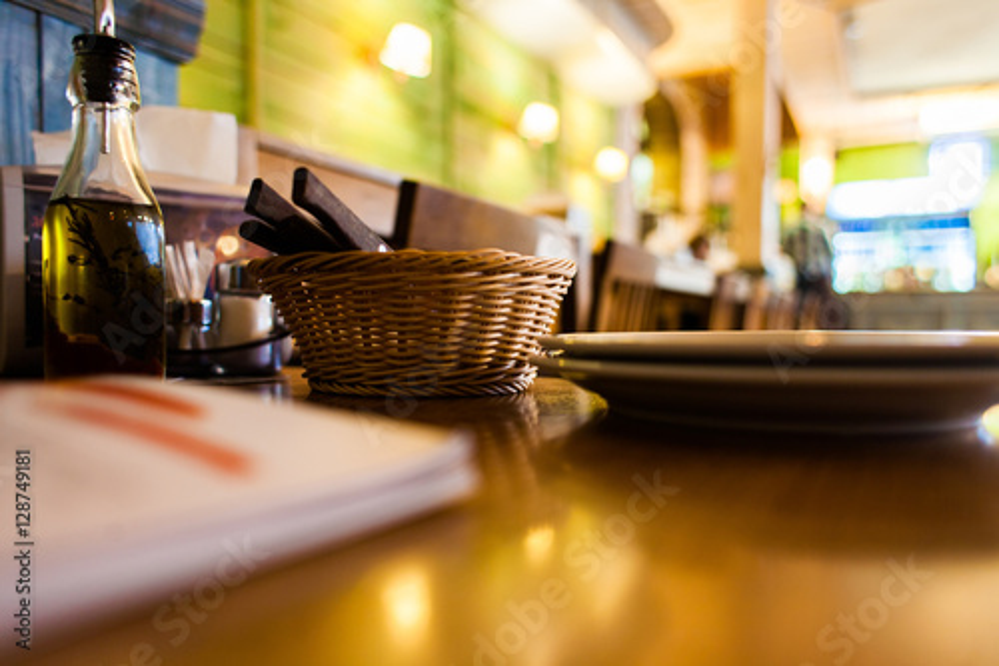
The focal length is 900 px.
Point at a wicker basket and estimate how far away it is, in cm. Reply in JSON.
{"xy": [418, 319], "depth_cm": 54.1}
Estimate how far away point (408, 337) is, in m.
0.55
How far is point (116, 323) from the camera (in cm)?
54.3
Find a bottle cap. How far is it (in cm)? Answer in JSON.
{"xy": [104, 71], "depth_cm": 54.7}
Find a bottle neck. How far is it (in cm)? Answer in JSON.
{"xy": [104, 155], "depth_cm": 56.8}
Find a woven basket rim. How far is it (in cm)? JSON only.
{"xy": [416, 261], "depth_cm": 52.6}
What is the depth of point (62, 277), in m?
0.54
